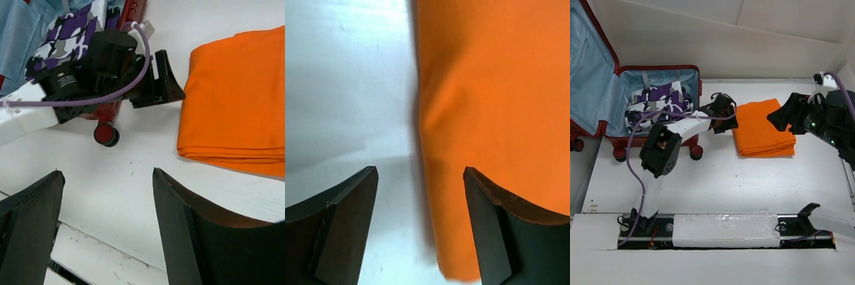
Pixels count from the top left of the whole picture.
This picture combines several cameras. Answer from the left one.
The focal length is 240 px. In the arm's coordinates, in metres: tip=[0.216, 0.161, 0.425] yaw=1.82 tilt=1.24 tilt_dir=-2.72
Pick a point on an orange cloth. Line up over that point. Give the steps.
Orange cloth: at (245, 101)
Spot straight below the gripper: (203, 207)
Error right in the picture ≈ 0.114 m
Error up in the picture ≈ 0.200 m
Picture right, in the arm's axes = (cos(yaw), sin(yaw)) = (cos(1.82), sin(1.82)) = (-0.247, 0.969)
Picture up, in the arm's axes = (-sin(yaw), cos(yaw)) = (-0.969, -0.247)
Move = error right × picture right + error up × picture up = 0.114 × (-0.247, 0.969) + 0.200 × (-0.969, -0.247) = (-0.222, 0.061) m
New position = tip + move = (0.216, 0.161) + (-0.222, 0.061) = (-0.006, 0.222) m
Length of the move = √((-0.222)² + 0.061²) = 0.230 m
Lined up already (within 0.02 m)? 0.230 ≥ 0.02, so no
